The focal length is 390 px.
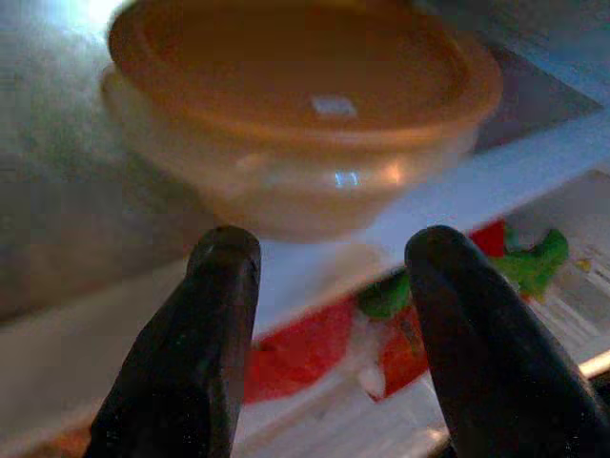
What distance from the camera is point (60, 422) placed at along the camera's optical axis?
10.3 cm

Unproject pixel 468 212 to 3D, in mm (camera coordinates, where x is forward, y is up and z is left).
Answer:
(182, 7, -76)

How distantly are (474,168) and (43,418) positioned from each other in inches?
8.11

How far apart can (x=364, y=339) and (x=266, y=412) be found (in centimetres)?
9.1

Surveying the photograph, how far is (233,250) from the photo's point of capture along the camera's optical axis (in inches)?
3.40

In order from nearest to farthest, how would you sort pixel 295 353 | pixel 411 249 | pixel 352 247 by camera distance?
1. pixel 411 249
2. pixel 352 247
3. pixel 295 353

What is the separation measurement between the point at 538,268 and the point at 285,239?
240 mm

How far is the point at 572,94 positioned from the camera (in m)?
0.29

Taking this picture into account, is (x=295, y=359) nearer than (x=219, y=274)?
No

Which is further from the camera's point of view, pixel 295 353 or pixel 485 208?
pixel 295 353

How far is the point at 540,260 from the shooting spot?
0.979 ft

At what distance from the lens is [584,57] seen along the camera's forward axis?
28.7 centimetres

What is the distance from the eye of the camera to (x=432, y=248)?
0.09 m

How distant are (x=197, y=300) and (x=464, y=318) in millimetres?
47

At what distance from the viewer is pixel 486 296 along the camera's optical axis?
0.221ft

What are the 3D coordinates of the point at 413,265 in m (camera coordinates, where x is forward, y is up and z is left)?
(0.099, -0.010, -0.027)

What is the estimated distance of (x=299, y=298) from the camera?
0.452 feet

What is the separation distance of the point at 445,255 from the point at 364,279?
0.215ft

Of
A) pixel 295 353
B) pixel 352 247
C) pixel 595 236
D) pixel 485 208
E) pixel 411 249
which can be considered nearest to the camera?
pixel 411 249

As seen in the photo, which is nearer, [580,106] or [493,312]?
[493,312]

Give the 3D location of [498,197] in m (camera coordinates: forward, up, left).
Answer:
(0.197, 0.015, -0.099)

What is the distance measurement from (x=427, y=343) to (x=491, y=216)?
11.9 centimetres

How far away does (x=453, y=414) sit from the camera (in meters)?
0.07
